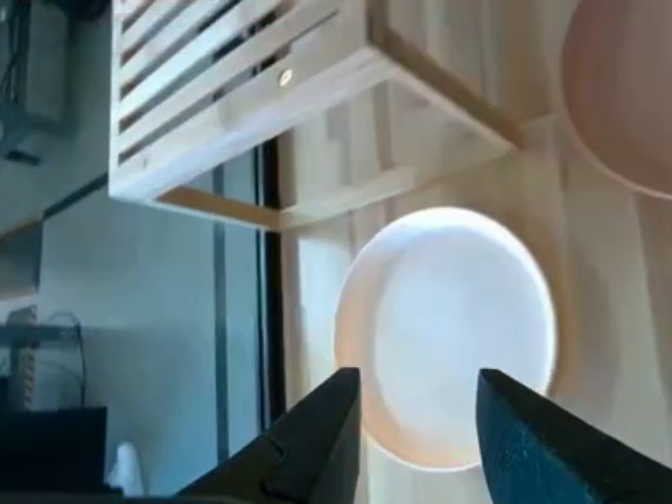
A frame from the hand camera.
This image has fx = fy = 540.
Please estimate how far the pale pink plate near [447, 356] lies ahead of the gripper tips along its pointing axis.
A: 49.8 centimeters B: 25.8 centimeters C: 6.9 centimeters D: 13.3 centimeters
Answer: B
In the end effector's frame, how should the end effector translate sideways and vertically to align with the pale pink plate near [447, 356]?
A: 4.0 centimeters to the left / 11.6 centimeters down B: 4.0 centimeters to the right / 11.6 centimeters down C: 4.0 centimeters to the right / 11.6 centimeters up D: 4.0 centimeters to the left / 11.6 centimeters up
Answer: B
